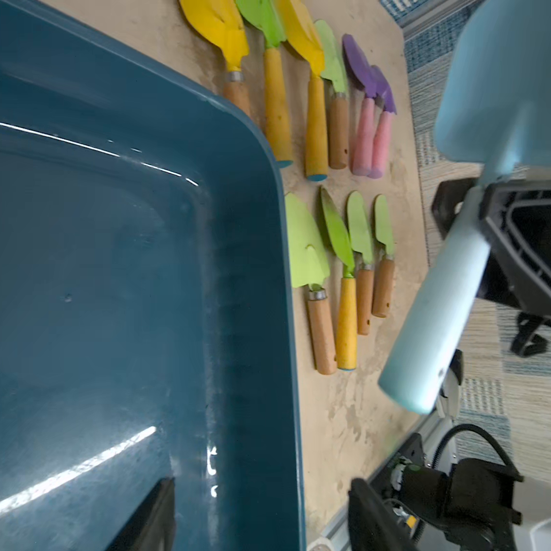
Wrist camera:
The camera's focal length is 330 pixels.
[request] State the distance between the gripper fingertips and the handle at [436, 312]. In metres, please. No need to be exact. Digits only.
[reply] 0.11
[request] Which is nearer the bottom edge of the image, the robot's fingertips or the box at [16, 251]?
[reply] the robot's fingertips
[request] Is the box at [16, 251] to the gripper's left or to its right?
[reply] left
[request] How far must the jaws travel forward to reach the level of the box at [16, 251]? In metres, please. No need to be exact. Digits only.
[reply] 0.10
